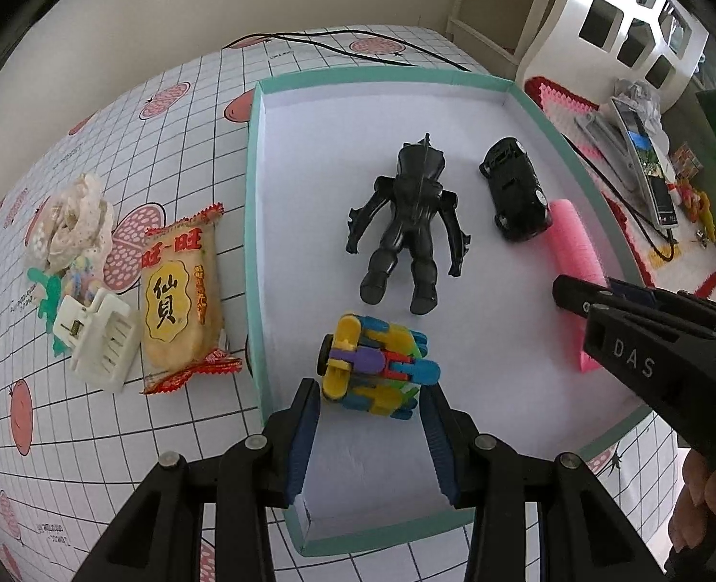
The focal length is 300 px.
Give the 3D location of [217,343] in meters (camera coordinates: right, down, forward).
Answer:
(-0.065, 0.023, 0.123)

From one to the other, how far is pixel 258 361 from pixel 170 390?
52 millimetres

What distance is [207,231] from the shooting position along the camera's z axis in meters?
0.147

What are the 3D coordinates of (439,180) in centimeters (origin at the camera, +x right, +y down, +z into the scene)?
(5.2, -7.2, 17.6)

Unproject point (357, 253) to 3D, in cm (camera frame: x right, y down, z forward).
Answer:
(-0.1, -1.9, 15.4)

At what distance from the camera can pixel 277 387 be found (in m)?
0.127

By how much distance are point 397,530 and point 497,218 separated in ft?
0.563

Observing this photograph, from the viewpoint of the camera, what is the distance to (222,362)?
0.117 m

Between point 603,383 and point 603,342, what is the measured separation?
100mm

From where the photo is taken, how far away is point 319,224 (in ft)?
0.527

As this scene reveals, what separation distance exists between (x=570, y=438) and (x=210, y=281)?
0.214 meters

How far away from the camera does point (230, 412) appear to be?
0.125m

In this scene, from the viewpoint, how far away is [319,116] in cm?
19.8

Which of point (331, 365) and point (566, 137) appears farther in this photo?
point (566, 137)

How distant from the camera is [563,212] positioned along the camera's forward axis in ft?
0.483

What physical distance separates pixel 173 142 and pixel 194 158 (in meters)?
0.046

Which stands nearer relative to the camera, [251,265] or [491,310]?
[251,265]

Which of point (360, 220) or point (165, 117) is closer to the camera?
point (360, 220)

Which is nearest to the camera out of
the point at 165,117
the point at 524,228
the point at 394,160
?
the point at 524,228

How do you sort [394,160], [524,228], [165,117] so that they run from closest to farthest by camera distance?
[524,228], [394,160], [165,117]

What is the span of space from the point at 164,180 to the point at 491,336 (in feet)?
0.811

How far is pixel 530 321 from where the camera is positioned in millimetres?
144

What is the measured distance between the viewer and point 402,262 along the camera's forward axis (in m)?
0.153
